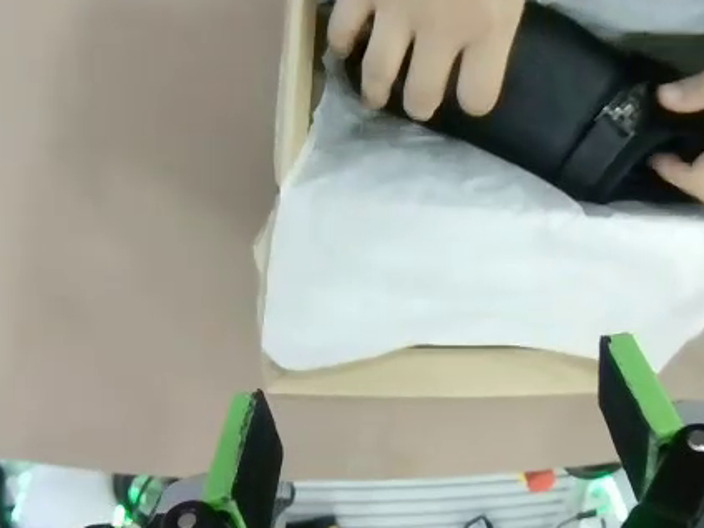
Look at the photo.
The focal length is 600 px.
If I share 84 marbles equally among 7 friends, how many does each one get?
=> Each friend gets 12 marbles.
How far off is pixel column 291, row 488 from the point located at column 548, row 92? (Unit: inches)
=> 25.5 in
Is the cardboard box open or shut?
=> It's open.
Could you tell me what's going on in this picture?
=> A person's hands are holding a black item with a buckled strap over a box lined with white paper, while two green-and-black gripper fingers show at the bottom.
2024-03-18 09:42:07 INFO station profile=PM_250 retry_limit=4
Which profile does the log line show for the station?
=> The station's profile is PM_250.
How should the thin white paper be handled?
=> Lift it gently so it doesn't tear.
